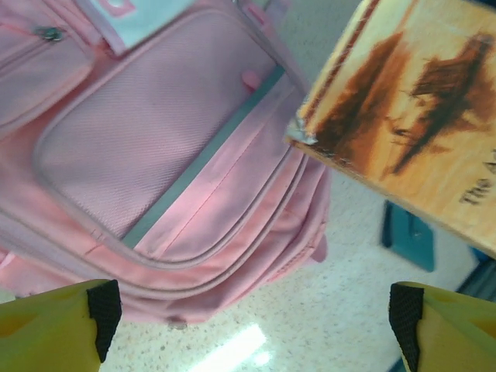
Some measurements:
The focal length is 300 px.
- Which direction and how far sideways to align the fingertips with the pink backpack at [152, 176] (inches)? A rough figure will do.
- 3 in left
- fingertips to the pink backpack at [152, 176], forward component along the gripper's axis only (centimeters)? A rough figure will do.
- 13 cm
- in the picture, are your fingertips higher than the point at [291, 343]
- yes
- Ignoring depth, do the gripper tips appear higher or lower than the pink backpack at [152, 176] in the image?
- lower
